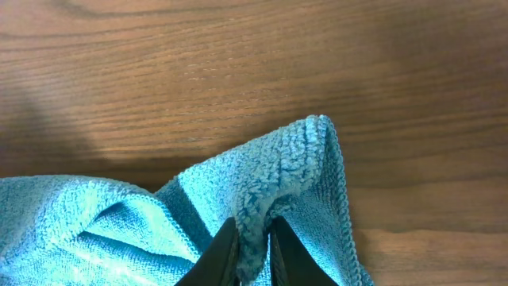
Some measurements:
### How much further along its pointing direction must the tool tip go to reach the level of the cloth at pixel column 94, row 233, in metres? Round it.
0.05 metres

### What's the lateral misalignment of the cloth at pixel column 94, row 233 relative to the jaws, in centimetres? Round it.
left: 10 centimetres

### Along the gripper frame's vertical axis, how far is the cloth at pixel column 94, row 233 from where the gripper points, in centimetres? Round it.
down: 5 centimetres

